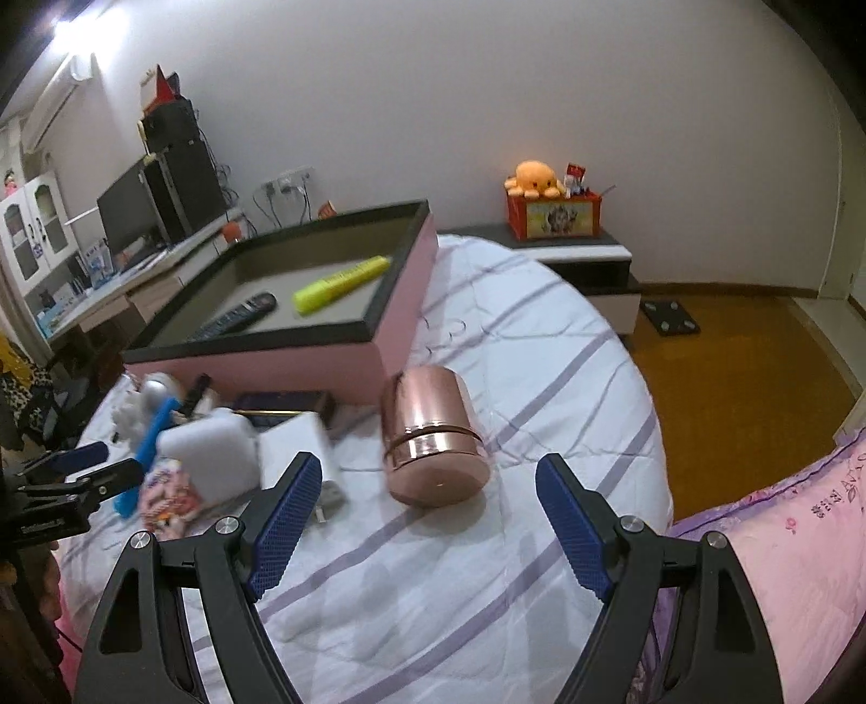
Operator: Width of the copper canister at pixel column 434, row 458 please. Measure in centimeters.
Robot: roughly 3.9 cm
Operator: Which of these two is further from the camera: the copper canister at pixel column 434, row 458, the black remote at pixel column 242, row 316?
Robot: Looks like the black remote.
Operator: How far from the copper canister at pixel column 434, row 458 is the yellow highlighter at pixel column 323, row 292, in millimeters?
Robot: 220 mm or so.
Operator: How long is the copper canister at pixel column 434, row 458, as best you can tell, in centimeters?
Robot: My estimate is 6.3 cm.
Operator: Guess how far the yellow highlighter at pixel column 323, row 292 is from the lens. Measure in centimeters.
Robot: 28.9 cm.
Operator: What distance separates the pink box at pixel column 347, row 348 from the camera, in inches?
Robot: The depth is 6.7 in.
